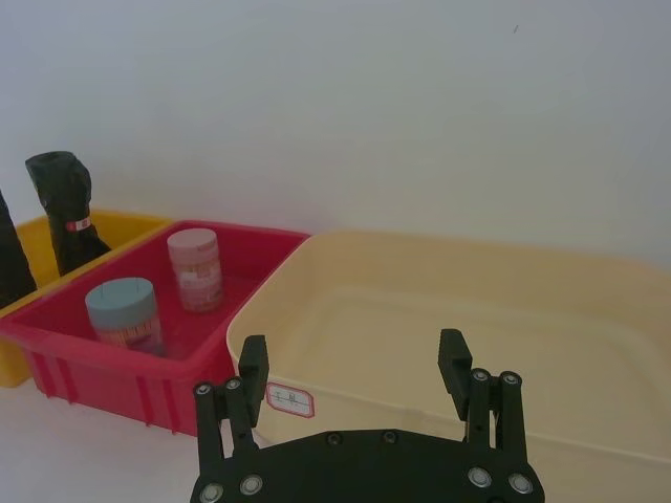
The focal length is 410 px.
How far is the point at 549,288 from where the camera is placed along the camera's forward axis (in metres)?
0.426

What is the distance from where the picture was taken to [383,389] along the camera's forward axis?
0.350 meters

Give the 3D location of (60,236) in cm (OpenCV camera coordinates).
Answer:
(-29.8, -1.7, 44.0)

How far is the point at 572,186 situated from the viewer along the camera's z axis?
386 mm

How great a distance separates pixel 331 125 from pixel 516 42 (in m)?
0.185

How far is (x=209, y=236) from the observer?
431 mm

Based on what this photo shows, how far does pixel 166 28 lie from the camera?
436 millimetres

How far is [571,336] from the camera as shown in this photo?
403 mm

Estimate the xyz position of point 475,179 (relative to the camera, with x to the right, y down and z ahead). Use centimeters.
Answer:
(13.9, -7.3, 41.3)

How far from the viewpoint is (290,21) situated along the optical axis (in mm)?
398

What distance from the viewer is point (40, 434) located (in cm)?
30.4

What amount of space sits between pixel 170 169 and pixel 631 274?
0.519m

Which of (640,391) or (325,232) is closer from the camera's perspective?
(640,391)

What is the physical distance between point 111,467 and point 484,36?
447 mm

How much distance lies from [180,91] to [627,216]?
47.9 cm

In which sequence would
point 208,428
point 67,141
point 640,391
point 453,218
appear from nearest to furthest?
point 208,428 → point 640,391 → point 453,218 → point 67,141

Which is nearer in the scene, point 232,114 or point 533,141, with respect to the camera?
point 533,141

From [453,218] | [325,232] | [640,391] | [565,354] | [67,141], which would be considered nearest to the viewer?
[640,391]

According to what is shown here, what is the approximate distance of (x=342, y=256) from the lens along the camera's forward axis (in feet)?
1.548

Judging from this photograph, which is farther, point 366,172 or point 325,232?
point 325,232

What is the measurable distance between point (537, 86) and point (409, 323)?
0.834 feet

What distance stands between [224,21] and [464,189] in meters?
0.298

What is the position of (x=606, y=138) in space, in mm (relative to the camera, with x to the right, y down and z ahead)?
(237, -100, 359)
